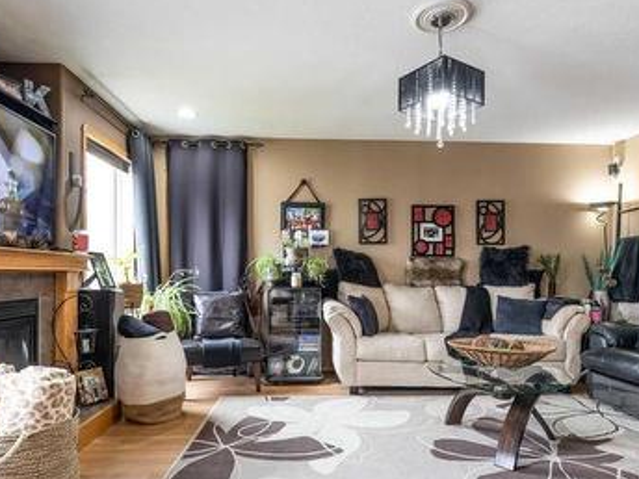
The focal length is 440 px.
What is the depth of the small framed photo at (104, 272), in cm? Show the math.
Edges: (92, 251), (106, 288)
Actual size: about 29.7 cm
Size in the image = sqrt((106 - 92)^2 + (288 - 251)^2) = 40 px
Distance = focal length * actual size / size in the image = 440 * 29.7 / 40 = 326.7 cm
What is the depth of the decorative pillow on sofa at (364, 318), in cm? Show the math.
Edges: (353, 295), (372, 336)
Actual size: about 40.1 cm
Size in the image = sqrt((372 - 353)^2 + (336 - 295)^2) = 45 px
Distance = focal length * actual size / size in the image = 440 * 40.1 / 45 = 392.1 cm
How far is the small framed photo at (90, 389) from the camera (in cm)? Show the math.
Edges: (92, 367), (92, 405)
Actual size: about 24.6 cm
Size in the image = 405 - 367 = 38 px
Distance = focal length * actual size / size in the image = 440 * 24.6 / 38 = 284.8 cm
